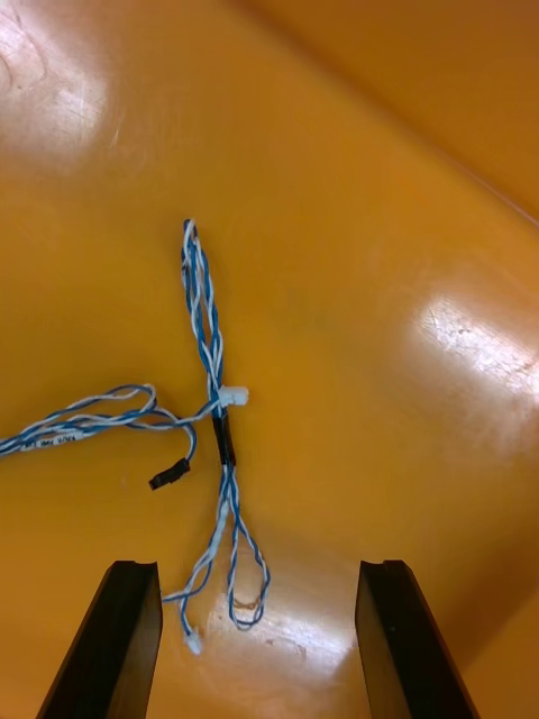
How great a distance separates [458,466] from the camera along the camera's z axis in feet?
0.521

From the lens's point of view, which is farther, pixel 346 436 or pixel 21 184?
pixel 346 436

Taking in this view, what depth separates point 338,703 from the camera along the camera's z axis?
0.185 metres

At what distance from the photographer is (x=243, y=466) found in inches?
6.08

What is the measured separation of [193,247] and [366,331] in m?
0.061

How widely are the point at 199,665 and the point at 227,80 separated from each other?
0.685 feet

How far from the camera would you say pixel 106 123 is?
12.7cm

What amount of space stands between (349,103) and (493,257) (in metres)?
0.066

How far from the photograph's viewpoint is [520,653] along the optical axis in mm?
173

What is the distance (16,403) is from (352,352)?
0.366ft

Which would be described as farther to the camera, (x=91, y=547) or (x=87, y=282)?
(x=91, y=547)

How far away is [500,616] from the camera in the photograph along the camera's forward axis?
175mm

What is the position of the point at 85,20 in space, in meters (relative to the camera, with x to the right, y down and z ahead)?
(-0.048, -0.093, 0.120)

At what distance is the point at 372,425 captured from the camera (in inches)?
6.02

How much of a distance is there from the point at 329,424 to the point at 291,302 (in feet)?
0.144

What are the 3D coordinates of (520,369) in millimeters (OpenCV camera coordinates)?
(89, 3, 151)

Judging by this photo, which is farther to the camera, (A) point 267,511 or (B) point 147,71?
(A) point 267,511

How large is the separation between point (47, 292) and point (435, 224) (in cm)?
12.3

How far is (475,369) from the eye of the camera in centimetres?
15.0

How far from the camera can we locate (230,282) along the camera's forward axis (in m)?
0.140

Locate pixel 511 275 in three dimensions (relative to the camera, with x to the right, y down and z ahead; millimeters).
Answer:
(82, -27, 143)
